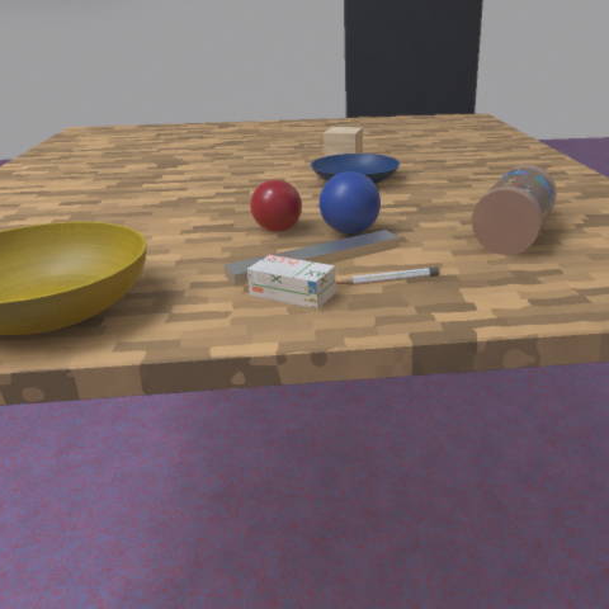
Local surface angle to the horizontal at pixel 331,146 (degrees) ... 90
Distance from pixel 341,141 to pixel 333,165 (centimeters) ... 5.9
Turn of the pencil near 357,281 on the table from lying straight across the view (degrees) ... 9
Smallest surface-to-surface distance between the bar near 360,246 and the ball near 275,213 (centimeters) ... 6.3
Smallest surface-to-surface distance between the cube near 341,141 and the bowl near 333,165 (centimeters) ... 2.4
